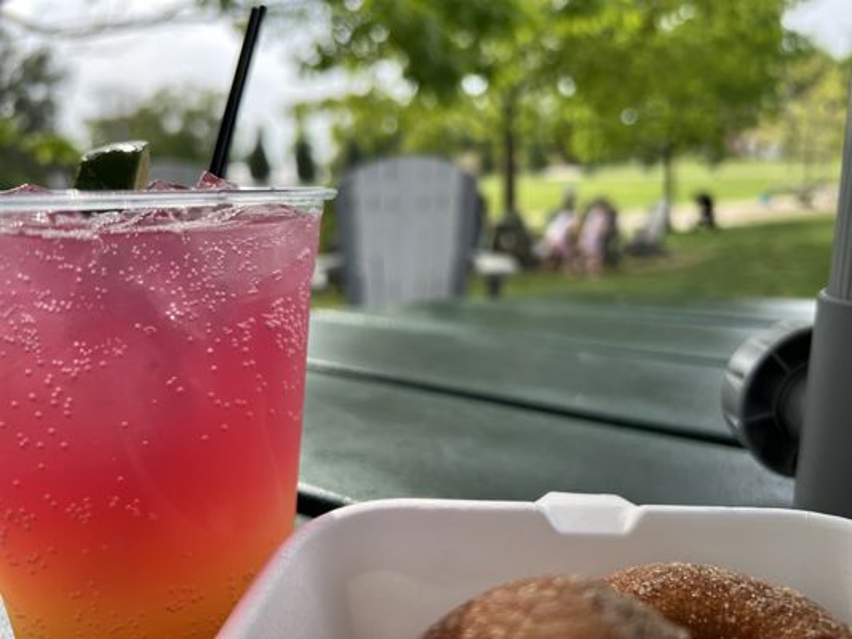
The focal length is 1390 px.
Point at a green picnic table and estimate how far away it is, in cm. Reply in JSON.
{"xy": [529, 404], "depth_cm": 122.0}
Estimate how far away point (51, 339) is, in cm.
109.1
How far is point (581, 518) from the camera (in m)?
1.086
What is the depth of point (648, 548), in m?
1.086
